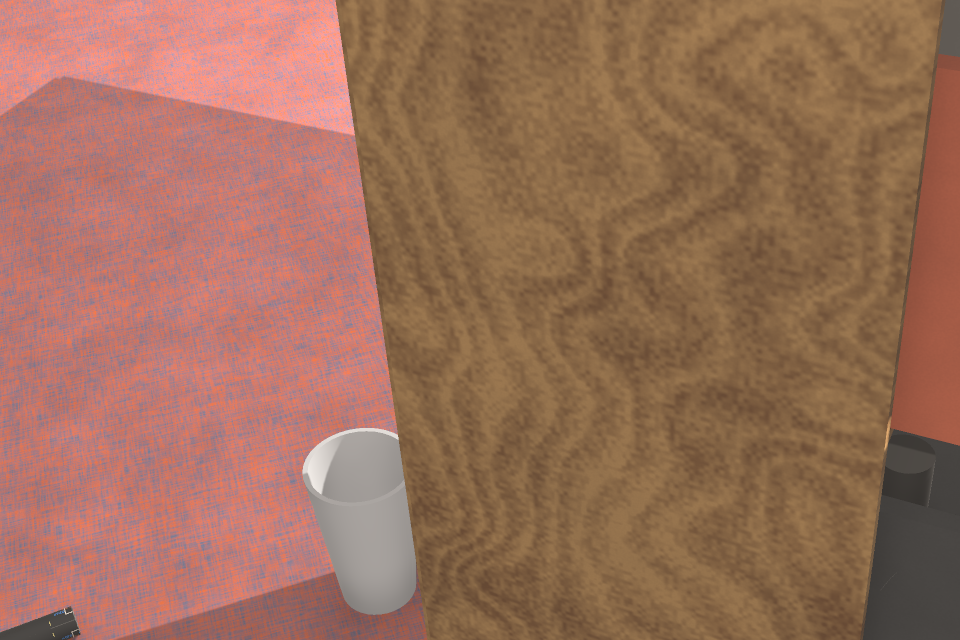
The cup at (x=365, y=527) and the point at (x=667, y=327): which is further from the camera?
It's the cup at (x=365, y=527).

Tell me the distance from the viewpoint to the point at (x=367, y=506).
Approximately 32.1 in.

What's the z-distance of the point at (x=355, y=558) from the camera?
33.4 in, roughly.

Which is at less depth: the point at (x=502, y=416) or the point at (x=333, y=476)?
the point at (x=502, y=416)

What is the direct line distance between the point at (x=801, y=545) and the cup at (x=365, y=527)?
~14.2 in

